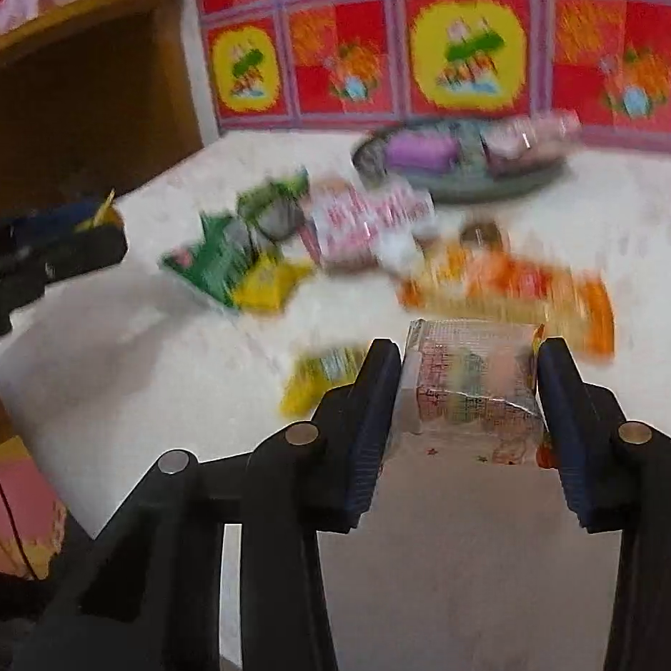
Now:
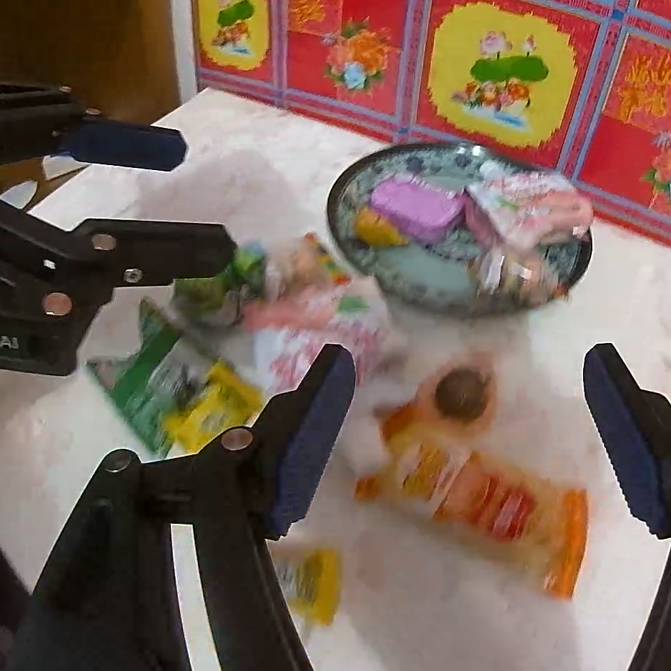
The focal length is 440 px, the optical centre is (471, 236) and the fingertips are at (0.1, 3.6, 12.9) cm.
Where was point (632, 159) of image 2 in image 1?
[587, 91]
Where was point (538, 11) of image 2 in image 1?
out of view
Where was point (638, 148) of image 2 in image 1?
[589, 80]
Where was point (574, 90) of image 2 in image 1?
[526, 49]
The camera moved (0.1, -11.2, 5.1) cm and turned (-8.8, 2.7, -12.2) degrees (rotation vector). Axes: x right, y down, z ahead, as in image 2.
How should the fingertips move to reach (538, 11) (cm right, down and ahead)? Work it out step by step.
Match in image 1: out of view, so can't triangulate
Estimated depth ≈ 27.8 cm
Right of the camera ≈ 4.7 cm
Down from the camera ≈ -15.8 cm
From the fingertips = (right, down, depth) - fingertips = (4.7, -15.8, 27.8) - (0.1, 3.6, 12.9) = (4.6, -19.4, 14.9) cm
Would closing now pinch that exact spot? no
